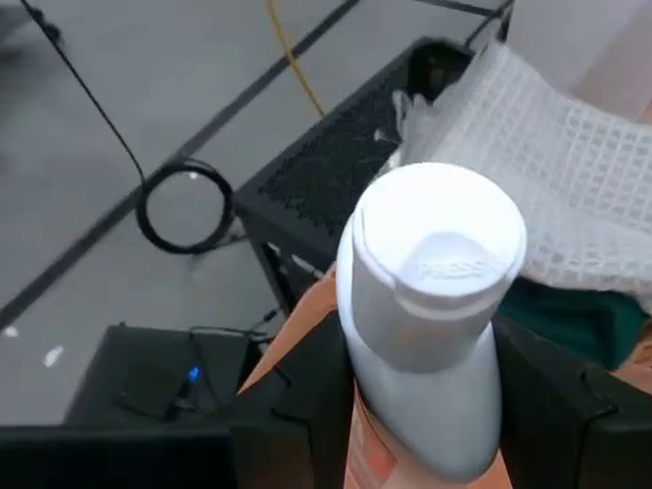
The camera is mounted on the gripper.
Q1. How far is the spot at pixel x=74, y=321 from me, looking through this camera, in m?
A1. 1.25 m.

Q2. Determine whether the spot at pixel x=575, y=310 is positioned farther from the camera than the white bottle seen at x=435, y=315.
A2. Yep.

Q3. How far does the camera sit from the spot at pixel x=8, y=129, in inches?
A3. 72 in.

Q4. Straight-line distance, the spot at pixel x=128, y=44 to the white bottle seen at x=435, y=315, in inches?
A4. 96 in.

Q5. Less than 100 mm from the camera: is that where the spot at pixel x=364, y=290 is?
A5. Yep.

